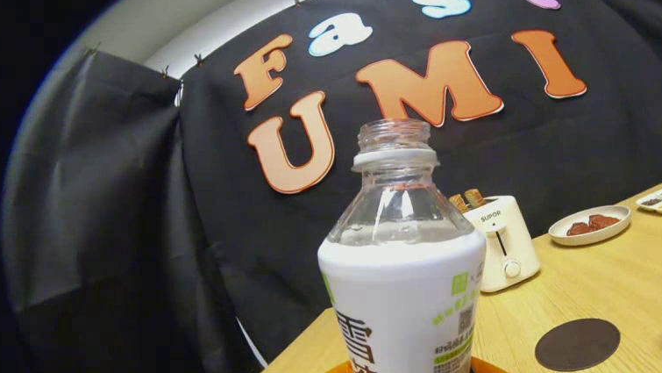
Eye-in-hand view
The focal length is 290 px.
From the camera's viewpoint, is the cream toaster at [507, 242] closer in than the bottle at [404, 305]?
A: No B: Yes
A
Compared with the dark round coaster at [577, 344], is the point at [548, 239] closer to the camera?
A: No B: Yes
A
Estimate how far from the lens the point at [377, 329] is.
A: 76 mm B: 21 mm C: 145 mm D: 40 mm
A
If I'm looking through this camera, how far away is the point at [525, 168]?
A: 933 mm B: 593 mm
B
